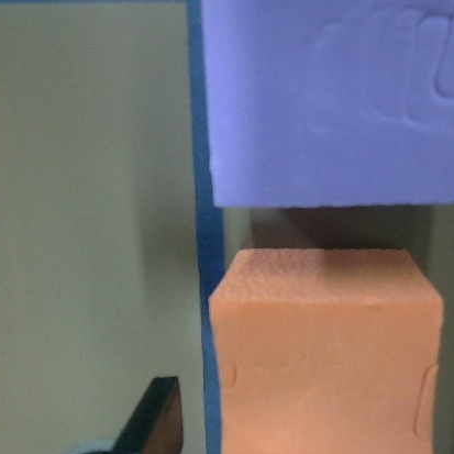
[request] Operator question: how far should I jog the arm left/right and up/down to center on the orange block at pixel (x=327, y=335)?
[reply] Left 0.004 metres, up 0.026 metres.
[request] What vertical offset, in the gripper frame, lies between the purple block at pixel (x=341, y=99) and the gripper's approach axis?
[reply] Up 0.082 metres.
